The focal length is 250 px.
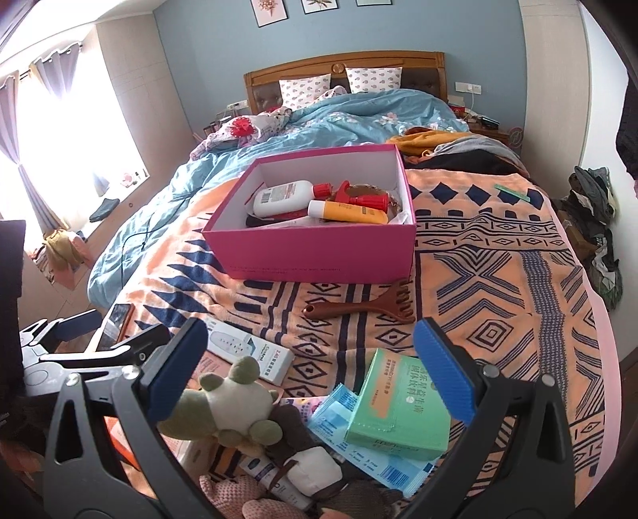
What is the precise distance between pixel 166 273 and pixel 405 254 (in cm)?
45.1

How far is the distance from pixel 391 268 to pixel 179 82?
10.001ft

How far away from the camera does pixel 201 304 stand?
1.188 ft

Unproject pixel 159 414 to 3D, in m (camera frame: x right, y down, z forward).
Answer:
(-0.049, 0.054, 0.056)

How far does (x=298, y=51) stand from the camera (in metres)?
1.656

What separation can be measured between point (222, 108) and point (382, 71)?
168.5 centimetres

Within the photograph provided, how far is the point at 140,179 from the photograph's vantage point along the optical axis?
2.018 m

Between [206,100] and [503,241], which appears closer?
[503,241]

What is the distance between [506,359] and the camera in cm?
20.2

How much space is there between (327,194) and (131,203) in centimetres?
227.7

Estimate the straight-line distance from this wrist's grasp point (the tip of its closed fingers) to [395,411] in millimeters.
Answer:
134

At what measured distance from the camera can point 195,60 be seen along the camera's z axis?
181.9 cm

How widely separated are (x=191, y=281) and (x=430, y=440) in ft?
1.395

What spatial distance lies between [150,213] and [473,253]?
1169mm

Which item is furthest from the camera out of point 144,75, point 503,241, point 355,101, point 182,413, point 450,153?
point 144,75

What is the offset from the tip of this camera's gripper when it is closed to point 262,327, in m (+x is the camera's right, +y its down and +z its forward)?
(-0.063, 0.066, 0.180)

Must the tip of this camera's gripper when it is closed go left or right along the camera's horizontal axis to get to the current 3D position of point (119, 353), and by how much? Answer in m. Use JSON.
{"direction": "left", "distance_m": 0.107}

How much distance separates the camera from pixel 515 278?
274mm

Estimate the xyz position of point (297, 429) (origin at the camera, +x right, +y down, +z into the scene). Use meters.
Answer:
(-0.011, 0.167, 0.185)

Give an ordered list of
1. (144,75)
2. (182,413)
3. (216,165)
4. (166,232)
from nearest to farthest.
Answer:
(182,413) < (166,232) < (216,165) < (144,75)

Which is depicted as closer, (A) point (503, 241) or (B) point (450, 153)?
(A) point (503, 241)

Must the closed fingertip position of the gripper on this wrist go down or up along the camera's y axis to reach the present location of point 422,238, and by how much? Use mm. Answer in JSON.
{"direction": "up", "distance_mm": 56}

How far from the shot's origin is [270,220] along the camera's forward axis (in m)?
0.458

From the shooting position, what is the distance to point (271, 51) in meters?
1.691

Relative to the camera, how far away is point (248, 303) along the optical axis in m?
0.348

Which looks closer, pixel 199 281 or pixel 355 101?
pixel 199 281

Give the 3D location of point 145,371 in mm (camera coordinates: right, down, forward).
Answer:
(-57, 42, 63)
